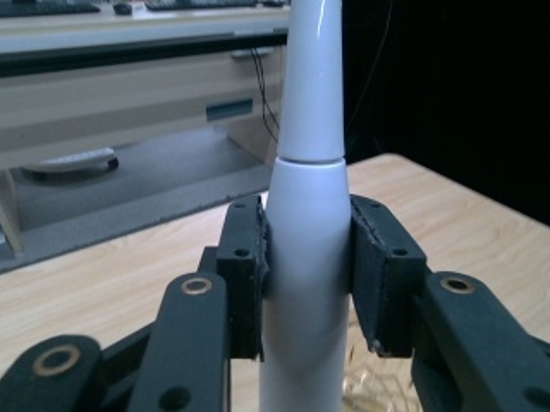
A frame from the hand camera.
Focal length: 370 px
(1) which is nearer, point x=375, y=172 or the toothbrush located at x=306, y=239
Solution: the toothbrush located at x=306, y=239
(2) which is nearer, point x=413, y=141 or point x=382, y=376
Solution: point x=382, y=376
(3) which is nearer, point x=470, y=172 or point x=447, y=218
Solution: point x=447, y=218
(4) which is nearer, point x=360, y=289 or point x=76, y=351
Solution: point x=76, y=351
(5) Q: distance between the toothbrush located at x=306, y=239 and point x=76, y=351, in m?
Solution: 0.053 m
